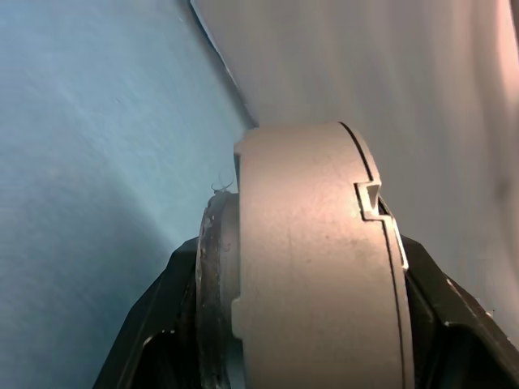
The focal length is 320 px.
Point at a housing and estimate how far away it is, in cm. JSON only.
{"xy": [316, 267], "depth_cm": 6.2}
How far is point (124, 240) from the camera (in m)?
0.147
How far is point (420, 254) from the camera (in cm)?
7.6
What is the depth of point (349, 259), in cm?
6.3
